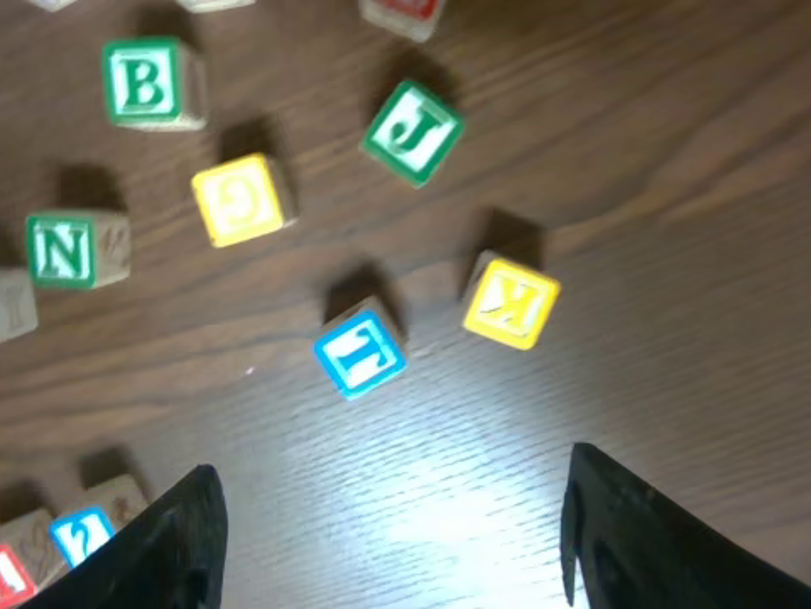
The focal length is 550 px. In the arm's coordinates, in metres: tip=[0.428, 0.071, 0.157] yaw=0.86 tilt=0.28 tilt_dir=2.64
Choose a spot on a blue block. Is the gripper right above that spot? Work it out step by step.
Blue block: pixel (360, 356)
Spot straight below the gripper: (402, 326)
Error right in the picture ≈ -0.017 m
Error up in the picture ≈ -0.009 m
Picture right, in the arm's axes = (cos(yaw), sin(yaw)) = (cos(0.86), sin(0.86)) = (0.652, 0.758)
Picture up, in the arm's axes = (-sin(yaw), cos(yaw)) = (-0.758, 0.652)
Move = error right × picture right + error up × picture up = -0.017 × (0.652, 0.758) + (-0.009) × (-0.758, 0.652) = (-0.004, -0.019) m
Target = tip + move = (0.428, 0.071) + (-0.004, -0.019) = (0.424, 0.052) m
Length of the move = √((-0.004)² + (-0.019)²) = 0.019 m
Lined up (within 0.02 m)? 0.019 < 0.02, so yes
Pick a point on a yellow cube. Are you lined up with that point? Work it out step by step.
Yellow cube: pixel (511, 290)
Spot straight below the gripper: (402, 326)
Error right in the picture ≈ 0.044 m
Error up in the picture ≈ 0.019 m
Picture right, in the arm's axes = (cos(yaw), sin(yaw)) = (cos(0.86), sin(0.86)) = (0.652, 0.758)
Picture up, in the arm's axes = (-sin(yaw), cos(yaw)) = (-0.758, 0.652)
Move = error right × picture right + error up × picture up = 0.044 × (0.652, 0.758) + 0.019 × (-0.758, 0.652) = (0.014, 0.046) m
Target = tip + move = (0.428, 0.071) + (0.014, 0.046) = (0.442, 0.117) m
Length of the move = √(0.014² + 0.046²) = 0.048 m
Lined up (within 0.02 m)? 0.048 ≥ 0.02, so no
